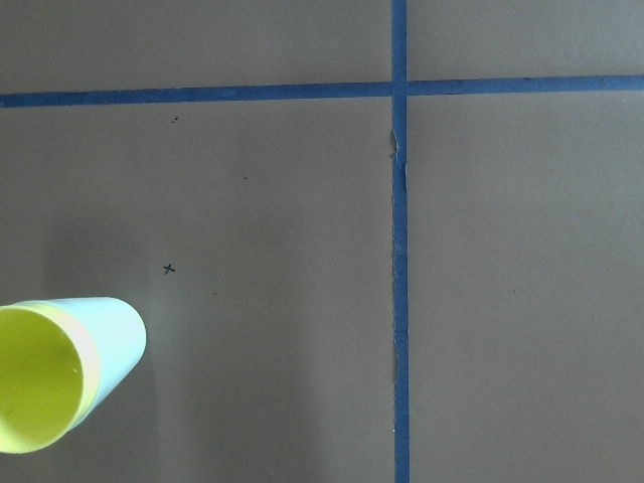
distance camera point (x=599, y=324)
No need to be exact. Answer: 32 cm
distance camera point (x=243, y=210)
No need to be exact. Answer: 33 cm
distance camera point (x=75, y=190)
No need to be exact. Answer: 33 cm
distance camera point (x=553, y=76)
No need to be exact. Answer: 32 cm
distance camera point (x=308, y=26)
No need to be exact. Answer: 33 cm
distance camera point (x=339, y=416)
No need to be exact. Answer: 33 cm
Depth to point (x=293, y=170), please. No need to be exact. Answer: 33 cm
